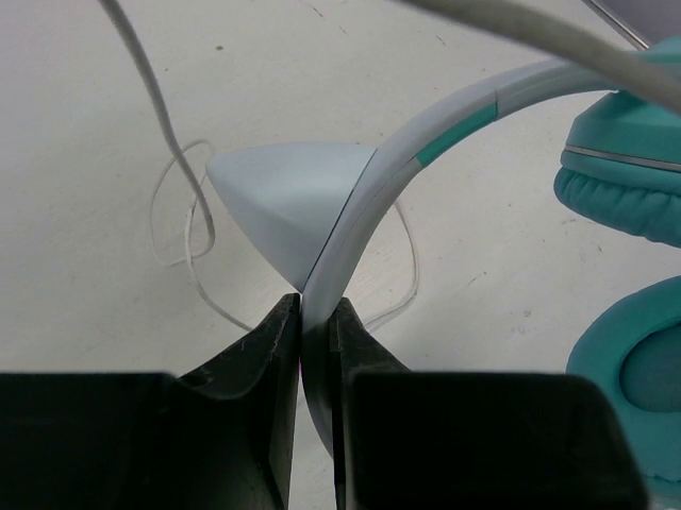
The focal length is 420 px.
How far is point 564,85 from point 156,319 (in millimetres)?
303

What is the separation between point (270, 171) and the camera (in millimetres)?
137

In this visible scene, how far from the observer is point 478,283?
358mm

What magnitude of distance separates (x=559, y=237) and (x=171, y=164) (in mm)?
355

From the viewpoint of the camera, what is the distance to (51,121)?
0.366m

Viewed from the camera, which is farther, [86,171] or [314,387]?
[86,171]

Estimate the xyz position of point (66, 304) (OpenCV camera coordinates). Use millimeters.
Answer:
(-204, 35, 317)

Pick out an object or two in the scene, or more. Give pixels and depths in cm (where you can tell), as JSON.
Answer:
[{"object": "thin pale cord", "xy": [185, 171]}, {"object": "pale headband", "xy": [447, 128], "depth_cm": 11.4}, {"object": "ear cups", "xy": [628, 170], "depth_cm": 11.6}]

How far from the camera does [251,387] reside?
6.3cm

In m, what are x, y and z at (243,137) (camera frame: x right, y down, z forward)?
(-0.082, -0.111, 0.381)

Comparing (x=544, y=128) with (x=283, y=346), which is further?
(x=544, y=128)

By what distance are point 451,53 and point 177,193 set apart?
12.52 inches

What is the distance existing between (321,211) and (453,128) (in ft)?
0.152

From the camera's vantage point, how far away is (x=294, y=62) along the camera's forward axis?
0.415 metres

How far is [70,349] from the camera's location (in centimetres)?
30.7

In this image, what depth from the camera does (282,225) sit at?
0.446 feet

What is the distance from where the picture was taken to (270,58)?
41.4cm

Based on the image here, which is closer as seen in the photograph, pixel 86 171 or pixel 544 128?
pixel 86 171
